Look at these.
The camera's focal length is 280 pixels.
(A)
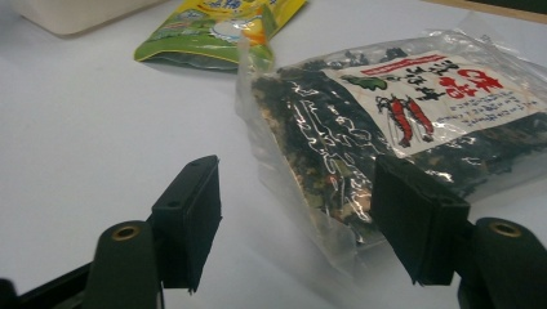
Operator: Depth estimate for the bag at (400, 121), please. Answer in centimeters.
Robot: The camera sees the bag at (400, 121) at a depth of 17.2 centimeters.
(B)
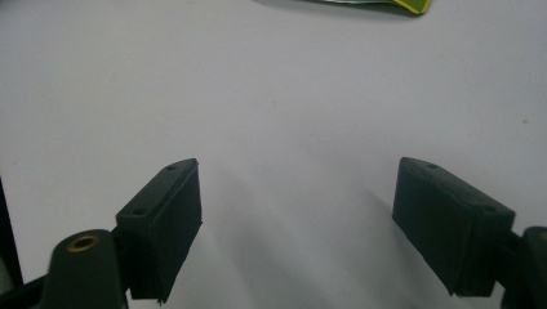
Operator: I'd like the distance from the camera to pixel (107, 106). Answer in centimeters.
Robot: Relative to the camera, pixel (107, 106) sits at a depth of 17.5 centimeters.
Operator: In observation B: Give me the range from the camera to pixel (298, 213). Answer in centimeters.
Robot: Pixel (298, 213) lies at roughly 11.6 centimeters from the camera.
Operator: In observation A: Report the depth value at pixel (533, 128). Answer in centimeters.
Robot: From the look of it, pixel (533, 128) is 17.1 centimeters from the camera.
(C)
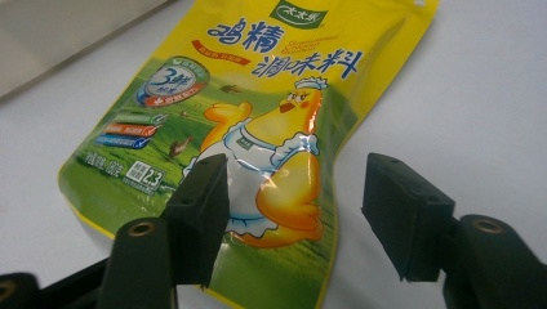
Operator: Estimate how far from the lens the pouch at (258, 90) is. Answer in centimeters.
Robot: In this image, the depth of the pouch at (258, 90) is roughly 13.9 centimeters.
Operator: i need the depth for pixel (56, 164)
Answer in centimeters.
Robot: Seen from the camera, pixel (56, 164) lies at a depth of 15.9 centimeters.
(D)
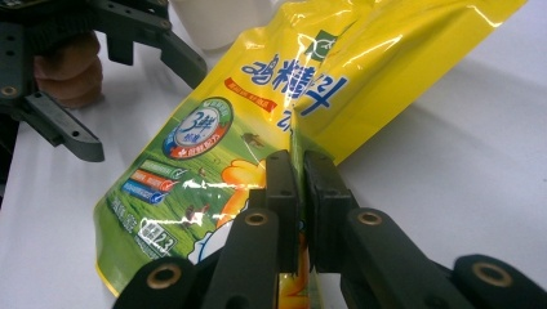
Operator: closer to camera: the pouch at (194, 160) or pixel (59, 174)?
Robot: Comparing how far the pouch at (194, 160) and pixel (59, 174) are from the camera, the nearer is the pouch at (194, 160).
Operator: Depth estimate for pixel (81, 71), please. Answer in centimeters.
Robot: From the look of it, pixel (81, 71) is 20.4 centimeters from the camera.
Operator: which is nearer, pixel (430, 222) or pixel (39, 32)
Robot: Between pixel (430, 222) and pixel (39, 32), the one more in the foreground is pixel (430, 222).
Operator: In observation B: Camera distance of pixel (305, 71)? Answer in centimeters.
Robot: Pixel (305, 71) is at a depth of 15.8 centimeters.
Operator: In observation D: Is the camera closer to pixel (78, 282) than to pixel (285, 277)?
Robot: no
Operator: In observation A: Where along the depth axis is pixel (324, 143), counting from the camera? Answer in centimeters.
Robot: The estimated depth of pixel (324, 143) from the camera is 16.6 centimeters.
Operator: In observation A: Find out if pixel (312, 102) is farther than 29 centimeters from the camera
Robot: no
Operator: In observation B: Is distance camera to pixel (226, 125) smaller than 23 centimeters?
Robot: yes
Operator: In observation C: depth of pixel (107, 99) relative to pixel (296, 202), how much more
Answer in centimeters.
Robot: Depth-wise, pixel (107, 99) exceeds pixel (296, 202) by 7.9 centimeters.
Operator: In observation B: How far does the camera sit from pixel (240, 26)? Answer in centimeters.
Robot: From where the picture was taken, pixel (240, 26) is about 19.2 centimeters away.
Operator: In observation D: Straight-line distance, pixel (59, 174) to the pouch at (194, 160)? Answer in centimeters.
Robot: The direct distance between pixel (59, 174) and the pouch at (194, 160) works out to 14.5 centimeters.
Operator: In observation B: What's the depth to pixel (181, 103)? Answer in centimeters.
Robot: The camera is separated from pixel (181, 103) by 16.3 centimeters.
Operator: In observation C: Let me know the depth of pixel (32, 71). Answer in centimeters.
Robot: The distance from the camera to pixel (32, 71) is 19.0 centimeters.
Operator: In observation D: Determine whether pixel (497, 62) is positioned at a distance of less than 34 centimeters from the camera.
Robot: yes
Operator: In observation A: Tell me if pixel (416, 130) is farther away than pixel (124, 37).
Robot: no
